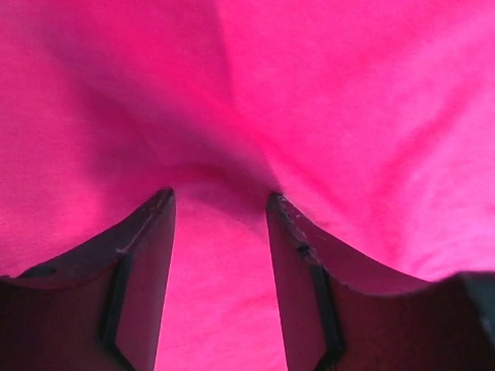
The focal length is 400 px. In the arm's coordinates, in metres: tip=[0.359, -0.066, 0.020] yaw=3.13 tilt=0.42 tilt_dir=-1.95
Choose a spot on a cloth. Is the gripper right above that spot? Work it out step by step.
Cloth: at (344, 56)
Going straight down, the gripper lands at: (217, 193)
Gap right in the image ~ 0.043 m
Gap up in the image ~ 0.054 m
Image right, in the arm's axes = (cos(yaw), sin(yaw)) = (cos(3.13), sin(3.13)) = (-1.000, 0.012)
Image up, in the arm's axes = (-sin(yaw), cos(yaw)) = (-0.012, -1.000)
Move = gap right * image right + gap up * image up = 0.043 * (-1.000, 0.012) + 0.054 * (-0.012, -1.000) = (-0.044, -0.053) m
New position = tip + move = (0.359, -0.066) + (-0.044, -0.053) = (0.315, -0.119) m
Length of the move = sqrt((-0.044)**2 + (-0.053)**2) = 0.069 m
Lined up (within 0.02 m)? 0.069 >= 0.02, so no
